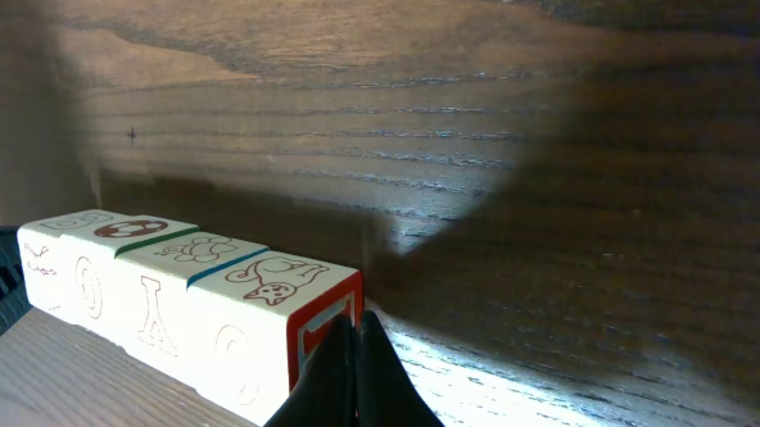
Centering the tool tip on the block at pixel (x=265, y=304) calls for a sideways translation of 17 millimetres to the left.
